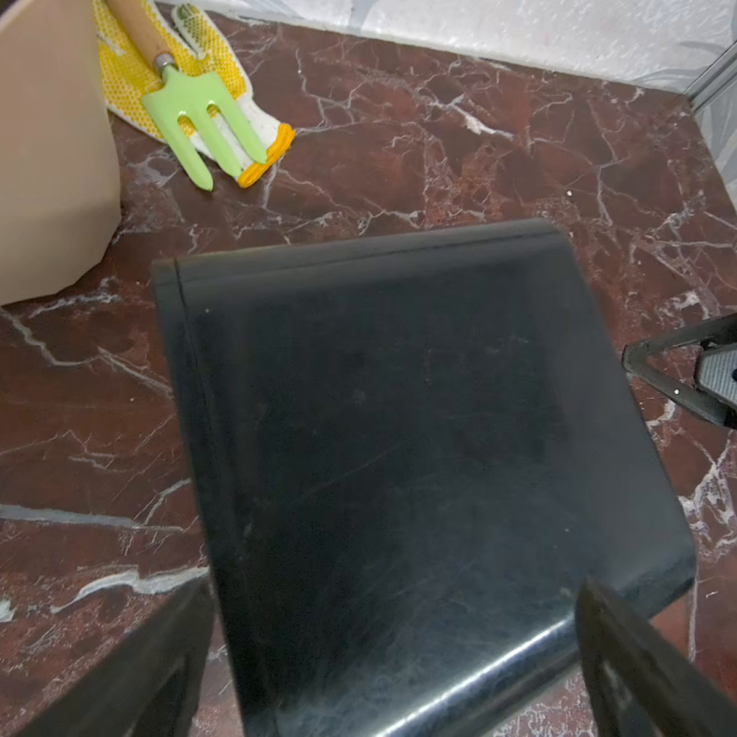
wrist-cam gripper alignment to the green hand fork (meters) = 0.174 to the left, 0.122 up
camera depth of the green hand fork (meters) = 0.353
